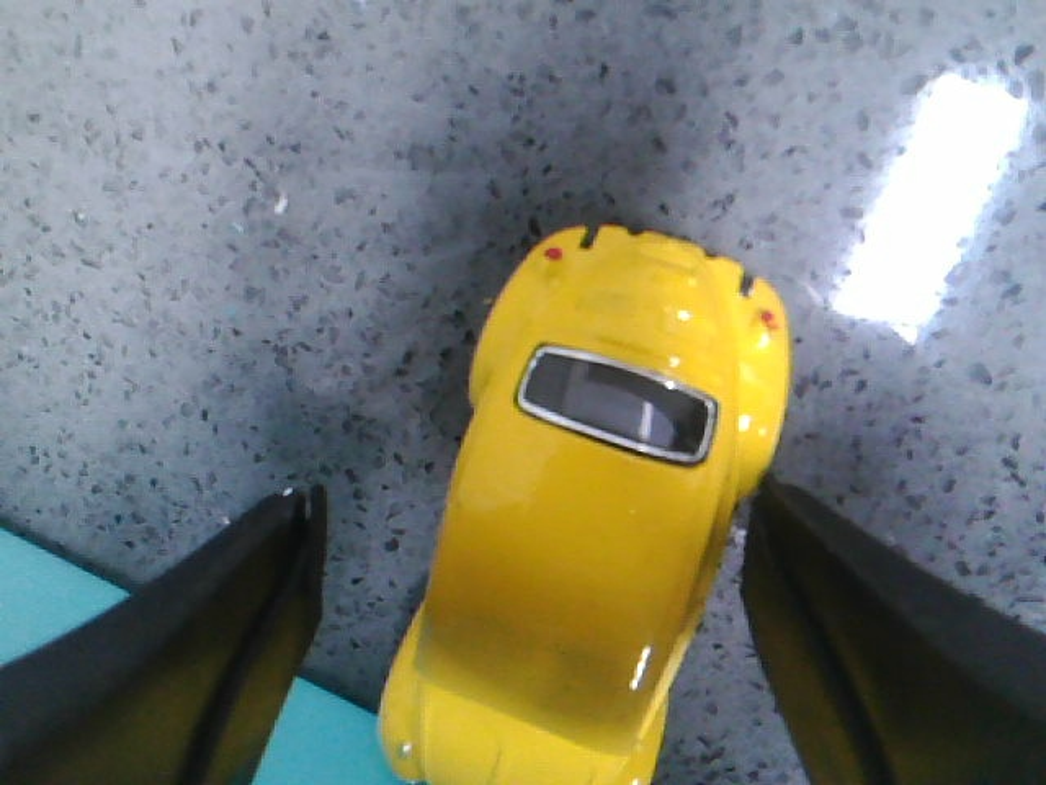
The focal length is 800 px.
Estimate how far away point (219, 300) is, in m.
0.151
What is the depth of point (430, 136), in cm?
13.4
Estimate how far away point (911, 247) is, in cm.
12.1
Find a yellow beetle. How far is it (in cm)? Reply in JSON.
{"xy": [595, 525], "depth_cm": 10.3}
